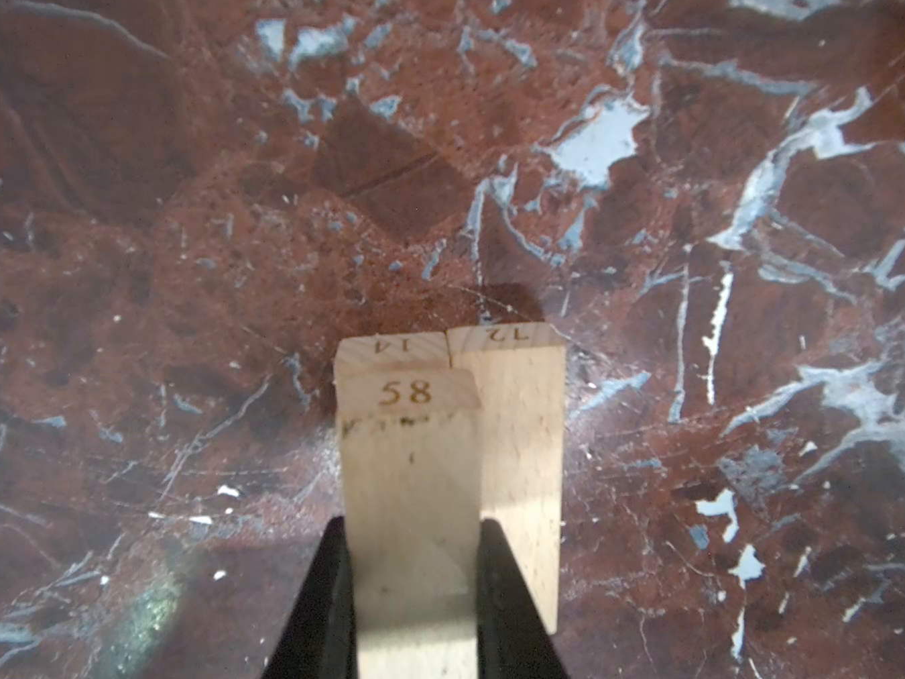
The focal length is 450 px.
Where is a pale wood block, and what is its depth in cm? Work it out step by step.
Pixel: (407, 414)
Endpoints: (346, 533), (479, 531)
Size in the image = sqrt((479 - 346)^2 + (533 - 531)^2) = 133 px
Real size: about 2.4 cm
Depth = focal length * real size / size in the image = 450 * 2.4 / 133 = 8.1 cm
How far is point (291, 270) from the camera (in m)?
0.104
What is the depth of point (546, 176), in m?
0.101
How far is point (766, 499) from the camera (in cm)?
12.7
